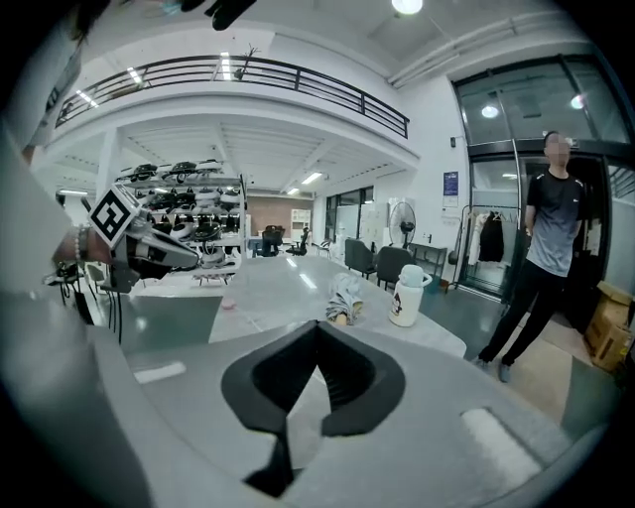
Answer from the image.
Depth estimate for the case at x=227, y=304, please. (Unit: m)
About 0.451 metres
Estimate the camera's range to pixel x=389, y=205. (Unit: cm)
About 309.9 centimetres
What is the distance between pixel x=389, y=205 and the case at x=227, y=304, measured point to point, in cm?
About 345.2 centimetres
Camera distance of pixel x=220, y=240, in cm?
About 179.1 centimetres
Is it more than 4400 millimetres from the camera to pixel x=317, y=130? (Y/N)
N
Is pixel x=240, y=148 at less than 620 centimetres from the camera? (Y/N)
Y
